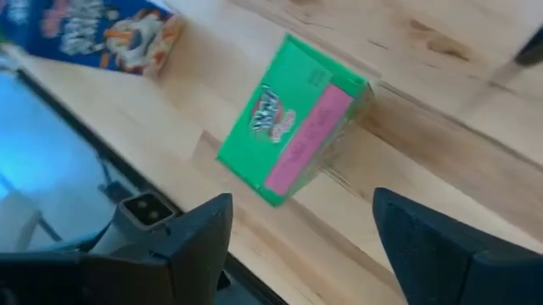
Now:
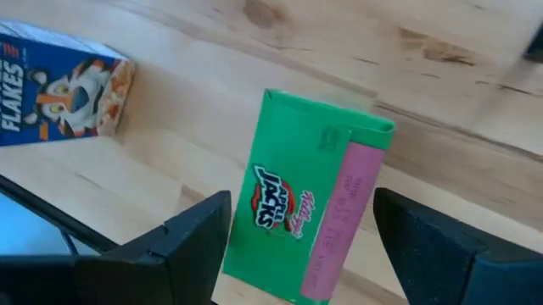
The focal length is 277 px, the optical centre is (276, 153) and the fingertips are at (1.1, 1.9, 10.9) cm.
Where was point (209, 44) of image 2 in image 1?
[248, 12]
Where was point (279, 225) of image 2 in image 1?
[265, 130]
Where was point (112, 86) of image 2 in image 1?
[162, 35]
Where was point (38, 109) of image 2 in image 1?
[104, 40]
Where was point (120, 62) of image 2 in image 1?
[173, 16]
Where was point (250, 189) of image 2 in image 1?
[253, 104]
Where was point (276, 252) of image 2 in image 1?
[257, 149]
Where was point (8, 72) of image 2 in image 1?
[90, 4]
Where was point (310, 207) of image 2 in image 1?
[290, 122]
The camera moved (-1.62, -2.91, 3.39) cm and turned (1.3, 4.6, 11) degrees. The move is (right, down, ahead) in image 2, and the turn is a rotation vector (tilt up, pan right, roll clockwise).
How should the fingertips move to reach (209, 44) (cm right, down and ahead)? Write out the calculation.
In image 1: (248, 12)
Lens distortion: small, but the shift is too small to rely on once the turn is undone
Estimated depth: about 21.7 cm
Right of the camera = (x - centre x) * depth / focal length = (209 - 276) * 21.7 / 277 = -5.2 cm
Down from the camera = (y - centre y) * depth / focal length = (44 - 153) * 21.7 / 277 = -8.5 cm
Offset = (right, down, depth) - fingertips = (-5.2, -8.5, 21.7) - (1.1, 1.9, 10.9) = (-6.3, -10.4, 10.8) cm
If I closed now, would that point be between the fingertips? no
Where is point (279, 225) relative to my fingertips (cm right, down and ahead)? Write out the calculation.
In image 1: (265, 130)
Lens distortion: small
Without the rotation = (265, 130) rotated by (-1.3, -4.6, -11) degrees = (239, 141)
Shift in y = 141 - 225 = -84 px
Pixels from centre = 141 - 153 = -12 px
Depth = (focal length * move down - pixels from centre * move ahead) / shift = (277 * (-2.91) - (-12) * 3.39) / (-84) = (-806.07 - (-40.68)) / (-84) = -765.39 / (-84) = 9.1 cm
Right of the camera = (x - centre x) * depth / focal length = (279 - 276) * 9.1 / 277 = 0.1 cm
Down from the camera = (y - centre y) * depth / focal length = (225 - 153) * 9.1 / 277 = 2.4 cm
Offset = (right, down, depth) - fingertips = (0.1, 2.4, 9.1) - (1.1, 1.9, 10.9) = (-1.0, 0.5, -1.8) cm
If I closed now, would that point be between the fingertips? yes
